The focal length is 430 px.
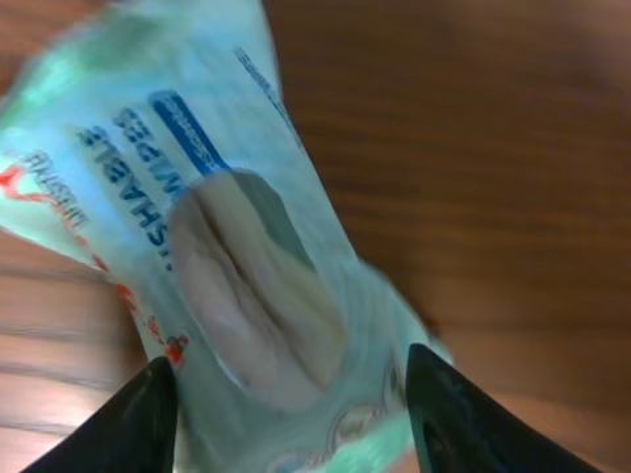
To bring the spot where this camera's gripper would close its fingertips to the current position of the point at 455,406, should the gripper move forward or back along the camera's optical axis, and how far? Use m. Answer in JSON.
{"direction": "back", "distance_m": 0.023}

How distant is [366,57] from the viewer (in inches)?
4.86

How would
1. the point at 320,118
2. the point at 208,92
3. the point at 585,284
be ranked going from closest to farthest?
1. the point at 208,92
2. the point at 320,118
3. the point at 585,284

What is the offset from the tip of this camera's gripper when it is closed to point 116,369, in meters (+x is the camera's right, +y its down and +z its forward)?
(-0.044, 0.000, 0.012)

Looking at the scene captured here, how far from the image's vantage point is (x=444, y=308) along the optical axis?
0.132 m

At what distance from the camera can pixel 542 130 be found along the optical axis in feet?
0.460

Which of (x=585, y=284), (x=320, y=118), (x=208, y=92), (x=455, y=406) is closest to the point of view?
(x=455, y=406)

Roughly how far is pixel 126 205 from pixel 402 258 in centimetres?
7.8

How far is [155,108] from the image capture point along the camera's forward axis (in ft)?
0.301

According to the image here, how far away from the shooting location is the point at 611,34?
0.480 ft

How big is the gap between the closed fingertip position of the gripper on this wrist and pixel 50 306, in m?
0.061

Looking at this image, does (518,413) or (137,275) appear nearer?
(137,275)

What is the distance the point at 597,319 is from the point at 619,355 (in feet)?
0.050

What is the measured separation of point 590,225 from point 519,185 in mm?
30

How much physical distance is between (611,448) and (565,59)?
129 millimetres

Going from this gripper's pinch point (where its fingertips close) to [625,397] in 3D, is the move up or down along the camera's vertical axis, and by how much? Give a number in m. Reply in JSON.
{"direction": "down", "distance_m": 0.020}

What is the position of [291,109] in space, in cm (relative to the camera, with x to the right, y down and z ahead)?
(-0.7, -3.5, 11.8)

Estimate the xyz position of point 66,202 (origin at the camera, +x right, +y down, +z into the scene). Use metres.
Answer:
(-0.053, -0.007, 0.086)

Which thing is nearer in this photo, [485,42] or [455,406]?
[455,406]

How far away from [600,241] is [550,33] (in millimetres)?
69

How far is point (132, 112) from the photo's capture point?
0.296 ft

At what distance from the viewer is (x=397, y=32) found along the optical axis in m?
0.126

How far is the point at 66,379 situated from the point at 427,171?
11.5 cm

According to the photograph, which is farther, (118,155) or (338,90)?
(338,90)

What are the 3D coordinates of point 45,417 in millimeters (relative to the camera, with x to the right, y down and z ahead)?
(-69, 46, 102)

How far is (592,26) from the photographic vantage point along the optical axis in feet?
0.473

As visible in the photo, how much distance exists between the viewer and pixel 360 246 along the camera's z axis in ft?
0.407
